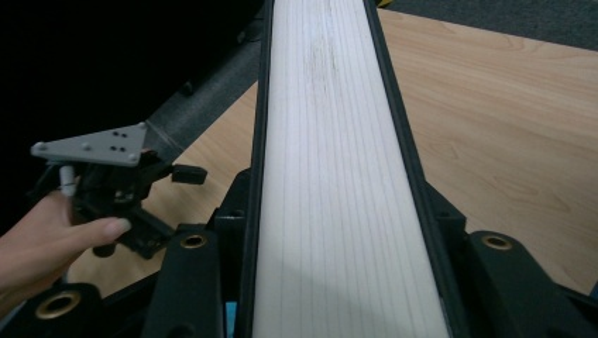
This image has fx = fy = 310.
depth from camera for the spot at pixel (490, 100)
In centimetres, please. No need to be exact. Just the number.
34

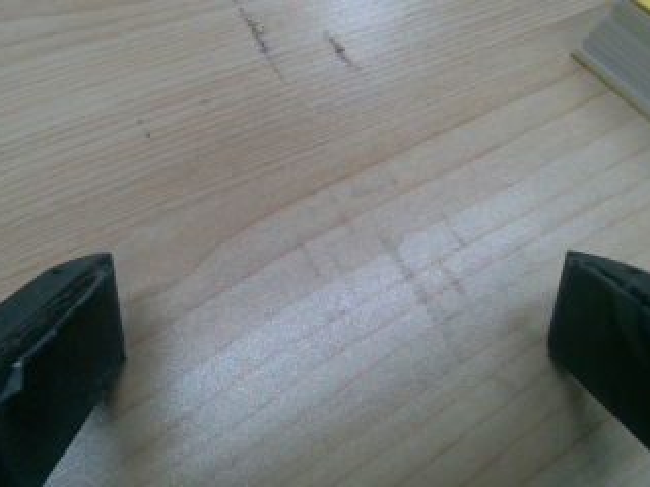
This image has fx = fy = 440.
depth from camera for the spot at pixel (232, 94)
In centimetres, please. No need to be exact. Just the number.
13

